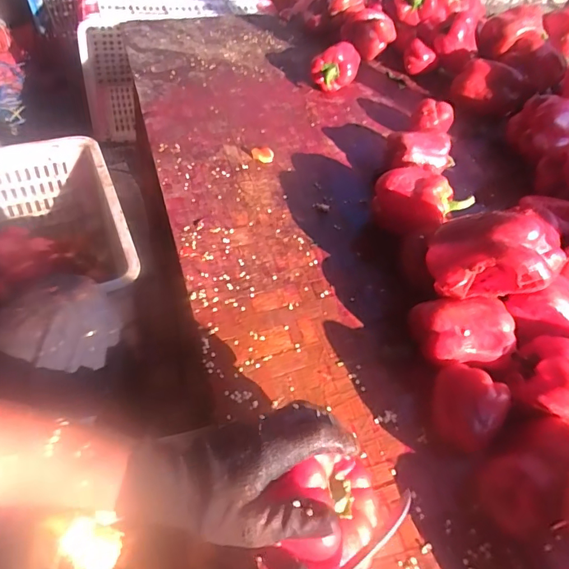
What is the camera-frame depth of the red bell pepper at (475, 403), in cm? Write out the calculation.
Edge pixels: (465, 364), (465, 453)
True size parallel to the image plane ≈ 8.6 cm
Size in the image = 453 - 364 = 89 px
Focal length ≈ 440 px
Distance from the camera = focal length * true size / size in the image = 440 * 8.6 / 89 = 42.5 cm
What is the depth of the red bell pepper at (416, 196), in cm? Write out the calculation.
Edge pixels: (374, 220), (473, 197)
True size parallel to the image plane ≈ 13.4 cm
Size in the image = sqrt((473 - 374)^2 + (220 - 197)^2) = 102 px
Distance from the camera = focal length * true size / size in the image = 440 * 13.4 / 102 = 57.8 cm
